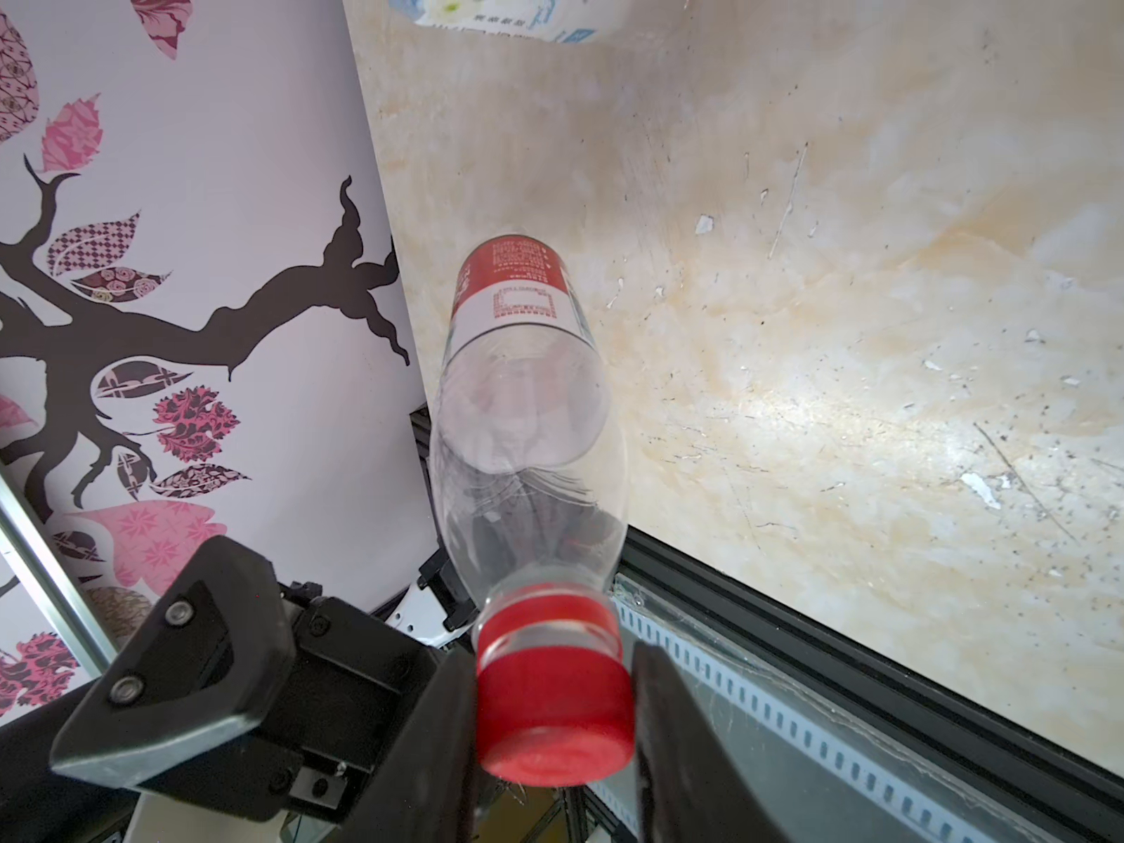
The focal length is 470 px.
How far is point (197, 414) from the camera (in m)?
0.561
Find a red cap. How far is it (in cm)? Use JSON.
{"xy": [556, 697], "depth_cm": 8.0}
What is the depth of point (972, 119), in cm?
20.5
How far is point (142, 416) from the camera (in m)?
0.525
